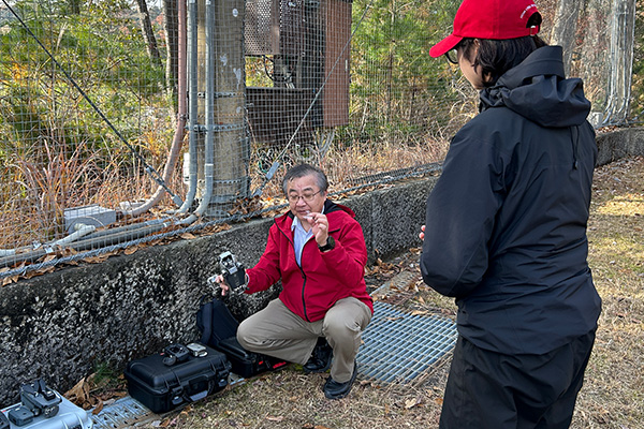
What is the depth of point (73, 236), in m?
3.322
